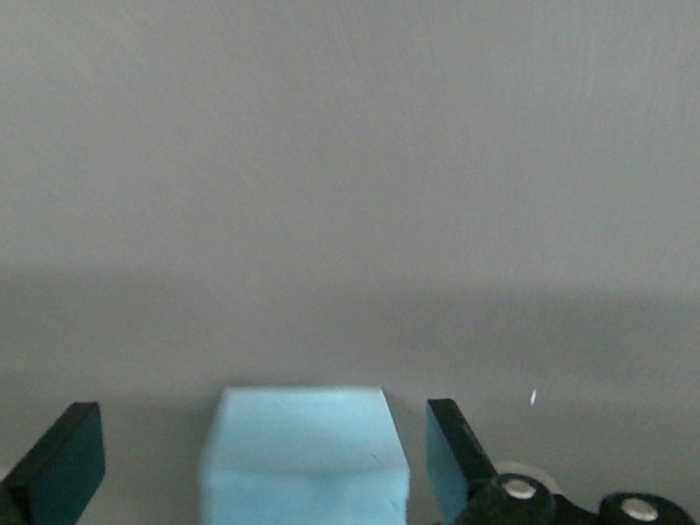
Please tell me the depth of the blue block @ (x=306, y=472) as seen from the camera. [inches] Format: JSON
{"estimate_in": 6.6}
Exercise: find the lateral displacement from the fingertips to the blue block @ (x=306, y=472). [inches] Format: JSON Count right as positive.
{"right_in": 0.5}
by how far is the blue block @ (x=306, y=472) above or below the gripper axis in the wrist cam image
[inches] Format: JSON Positive means down.
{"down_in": 0.5}
